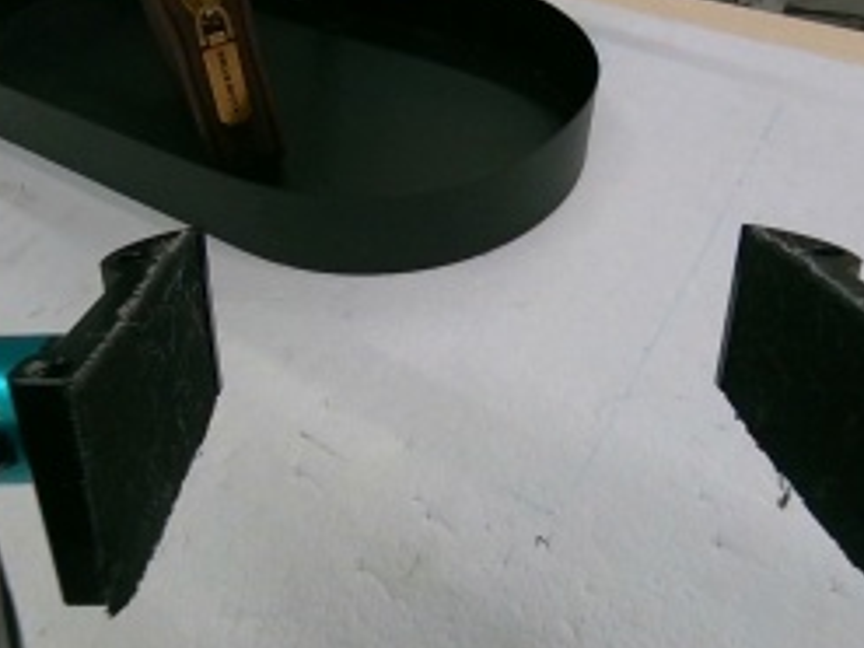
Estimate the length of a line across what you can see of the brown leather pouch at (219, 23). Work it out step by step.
True span ≈ 2.8 cm
Edges: (163, 47), (250, 11)
Span in the image = √((250 - 163)² + (47 - 11)²) = 94 px
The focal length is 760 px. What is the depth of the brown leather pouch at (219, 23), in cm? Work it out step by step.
Depth = focal length · true span / span in the image = 760 · 2.8 / 94 = 22.6 cm
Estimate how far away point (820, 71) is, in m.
0.304
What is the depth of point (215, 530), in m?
0.175
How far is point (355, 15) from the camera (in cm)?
34.6
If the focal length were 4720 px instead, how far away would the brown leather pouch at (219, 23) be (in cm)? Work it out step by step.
Depth = focal length · true span / span in the image = 4720 · 2.8 / 94 = 140.6 cm
